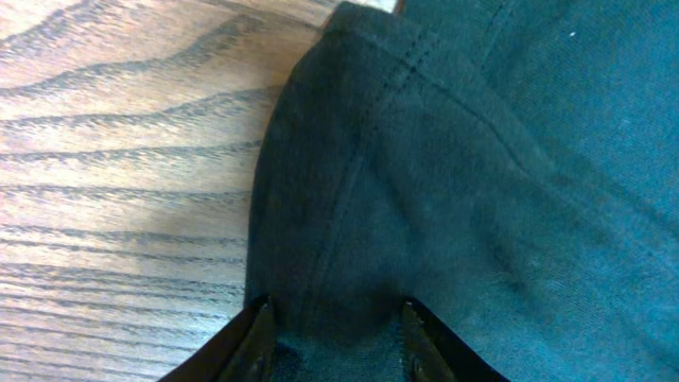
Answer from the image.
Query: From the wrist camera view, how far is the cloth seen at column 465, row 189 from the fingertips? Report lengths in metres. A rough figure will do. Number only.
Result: 0.05
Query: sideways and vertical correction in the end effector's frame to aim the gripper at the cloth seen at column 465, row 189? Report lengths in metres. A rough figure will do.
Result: right 0.03 / up 0.03
